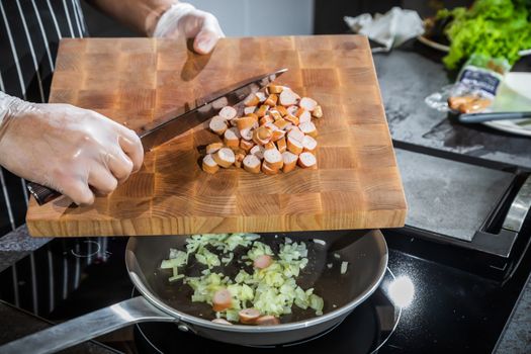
Before I go further, how long is the chef's knife @ (181, 121)?
close to 0.324 metres
Before I go further, how long is the wooden cutting board @ (230, 193)?
close to 0.387 metres
How far apart are the plastic packaging @ (471, 86) and the wooden cutting board @ (230, 193) in real space, point to point?
They're about 0.585 metres apart.
Who's farther from the camera here, the plastic packaging @ (471, 86) or the pile of sliced sausage @ (265, 134)?
The plastic packaging is deeper.
